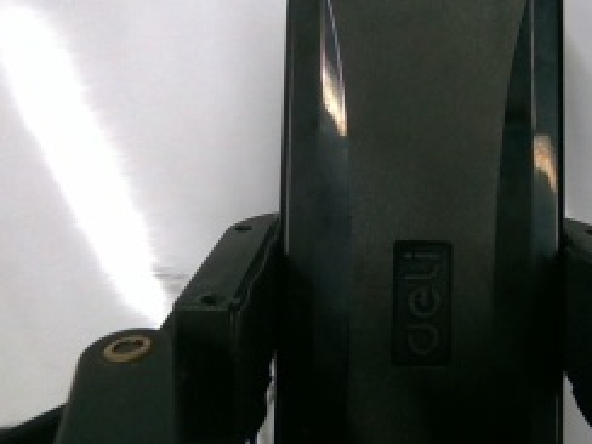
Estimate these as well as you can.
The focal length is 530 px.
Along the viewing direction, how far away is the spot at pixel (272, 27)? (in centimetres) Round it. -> 12cm
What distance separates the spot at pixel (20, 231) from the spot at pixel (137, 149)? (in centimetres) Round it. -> 3cm
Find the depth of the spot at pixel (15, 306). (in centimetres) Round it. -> 12cm
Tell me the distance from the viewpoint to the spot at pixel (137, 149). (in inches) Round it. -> 5in
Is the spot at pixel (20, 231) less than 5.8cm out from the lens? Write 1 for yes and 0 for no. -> 0
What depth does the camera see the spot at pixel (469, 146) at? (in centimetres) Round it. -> 8cm
